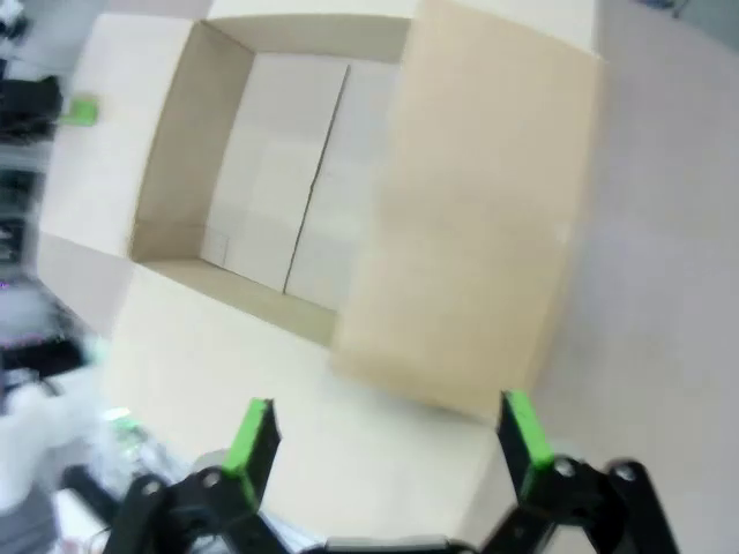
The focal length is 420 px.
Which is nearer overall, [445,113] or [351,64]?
[445,113]

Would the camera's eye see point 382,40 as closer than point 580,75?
No

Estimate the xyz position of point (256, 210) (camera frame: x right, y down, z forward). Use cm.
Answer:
(-10.8, -8.0, 41.2)

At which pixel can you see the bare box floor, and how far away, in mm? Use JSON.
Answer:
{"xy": [277, 196], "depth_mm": 403}

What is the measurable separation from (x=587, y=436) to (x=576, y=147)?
0.248 meters

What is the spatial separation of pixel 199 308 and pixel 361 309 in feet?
0.575

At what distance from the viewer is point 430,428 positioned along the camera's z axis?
0.272 metres

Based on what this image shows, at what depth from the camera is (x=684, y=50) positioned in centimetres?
23.7

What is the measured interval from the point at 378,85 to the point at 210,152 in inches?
7.18

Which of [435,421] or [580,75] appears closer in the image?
[580,75]

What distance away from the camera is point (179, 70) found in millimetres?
316

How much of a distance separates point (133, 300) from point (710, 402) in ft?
1.716

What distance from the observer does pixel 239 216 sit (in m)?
0.419

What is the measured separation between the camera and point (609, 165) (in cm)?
28.9

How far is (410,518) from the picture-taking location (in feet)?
0.896

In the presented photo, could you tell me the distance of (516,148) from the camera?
0.199 metres

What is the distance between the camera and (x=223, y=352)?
0.323 metres

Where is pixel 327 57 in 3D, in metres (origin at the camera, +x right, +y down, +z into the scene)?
(-0.036, -0.231, 0.374)
